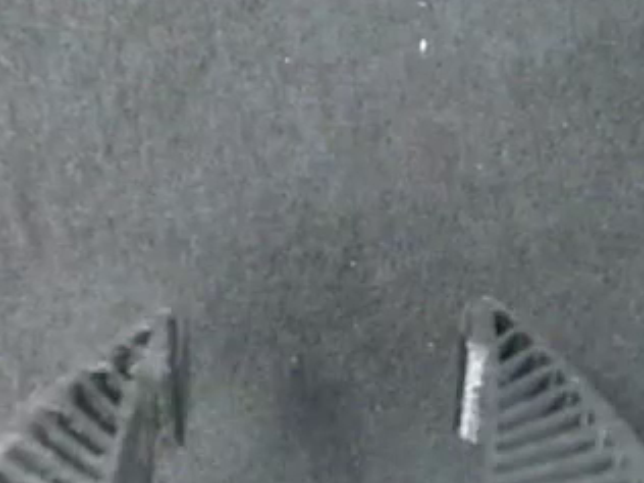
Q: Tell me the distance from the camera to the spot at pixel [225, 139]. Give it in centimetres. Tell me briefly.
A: Approximately 14.5 centimetres.
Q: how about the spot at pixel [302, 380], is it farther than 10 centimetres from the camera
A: Yes.
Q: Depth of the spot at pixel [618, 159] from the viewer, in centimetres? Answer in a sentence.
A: That's 14.7 centimetres.
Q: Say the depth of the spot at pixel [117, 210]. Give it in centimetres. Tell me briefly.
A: About 14.4 centimetres from the camera.
